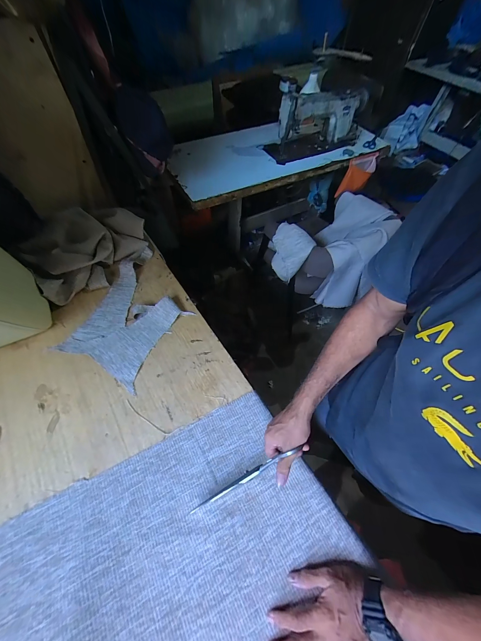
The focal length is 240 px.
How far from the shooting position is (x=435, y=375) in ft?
0.818

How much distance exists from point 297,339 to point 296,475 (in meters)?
1.121

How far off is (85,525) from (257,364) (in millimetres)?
1079

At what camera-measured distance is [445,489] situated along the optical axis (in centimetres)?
27.7

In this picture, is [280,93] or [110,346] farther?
[280,93]

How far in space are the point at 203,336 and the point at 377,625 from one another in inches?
22.62

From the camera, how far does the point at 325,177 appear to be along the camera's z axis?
128.2cm

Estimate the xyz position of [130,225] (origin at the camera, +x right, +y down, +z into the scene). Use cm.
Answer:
(-36.0, -30.9, 79.6)

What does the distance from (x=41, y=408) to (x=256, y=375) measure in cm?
101.9

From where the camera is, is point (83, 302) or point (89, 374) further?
point (83, 302)

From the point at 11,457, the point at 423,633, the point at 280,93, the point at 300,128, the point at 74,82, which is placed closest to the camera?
the point at 423,633

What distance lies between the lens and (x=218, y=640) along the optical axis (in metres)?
0.375

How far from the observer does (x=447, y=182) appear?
223 millimetres

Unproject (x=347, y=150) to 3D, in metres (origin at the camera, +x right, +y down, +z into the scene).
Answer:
(0.566, -0.900, 1.286)

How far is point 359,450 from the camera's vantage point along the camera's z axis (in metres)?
0.449

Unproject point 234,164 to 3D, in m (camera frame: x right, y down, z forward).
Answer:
(-0.031, -0.784, 1.221)

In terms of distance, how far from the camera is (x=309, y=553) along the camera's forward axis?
43.0cm

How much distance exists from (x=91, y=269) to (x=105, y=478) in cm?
53.4

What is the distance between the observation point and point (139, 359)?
61.2cm

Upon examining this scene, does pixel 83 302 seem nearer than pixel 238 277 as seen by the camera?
Yes

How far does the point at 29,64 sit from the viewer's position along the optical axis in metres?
0.590

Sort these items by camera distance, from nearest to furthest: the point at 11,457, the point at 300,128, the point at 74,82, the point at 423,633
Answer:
1. the point at 423,633
2. the point at 11,457
3. the point at 74,82
4. the point at 300,128

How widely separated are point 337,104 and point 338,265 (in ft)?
2.817
